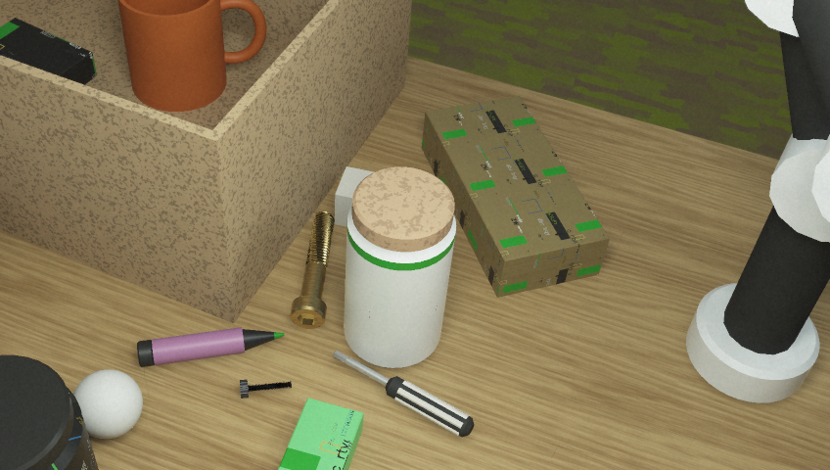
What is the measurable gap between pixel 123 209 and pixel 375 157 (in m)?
0.237

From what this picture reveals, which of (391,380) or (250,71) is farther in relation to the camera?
(250,71)

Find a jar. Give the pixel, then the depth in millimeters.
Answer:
[397,265], 615 millimeters

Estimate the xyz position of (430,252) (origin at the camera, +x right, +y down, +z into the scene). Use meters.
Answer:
(0.009, 0.010, 0.617)

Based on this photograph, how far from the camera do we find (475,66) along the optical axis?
7.795ft

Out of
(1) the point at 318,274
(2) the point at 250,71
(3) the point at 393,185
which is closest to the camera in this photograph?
(3) the point at 393,185

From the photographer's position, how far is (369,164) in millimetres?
836

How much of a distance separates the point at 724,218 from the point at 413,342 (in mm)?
303

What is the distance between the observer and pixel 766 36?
2.544 metres

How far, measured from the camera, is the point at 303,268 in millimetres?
754

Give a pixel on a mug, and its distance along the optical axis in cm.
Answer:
[182, 49], 81.5 cm

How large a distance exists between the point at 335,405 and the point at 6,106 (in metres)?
0.284

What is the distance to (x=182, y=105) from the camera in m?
0.855

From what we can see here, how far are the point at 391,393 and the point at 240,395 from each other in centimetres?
10.0

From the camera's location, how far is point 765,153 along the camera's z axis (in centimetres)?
223.5

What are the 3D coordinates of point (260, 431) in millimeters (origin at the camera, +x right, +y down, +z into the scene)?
(-99, 126, 656)

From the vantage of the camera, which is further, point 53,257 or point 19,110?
point 53,257

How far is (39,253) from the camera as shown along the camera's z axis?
746 millimetres

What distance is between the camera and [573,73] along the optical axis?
2.382 metres
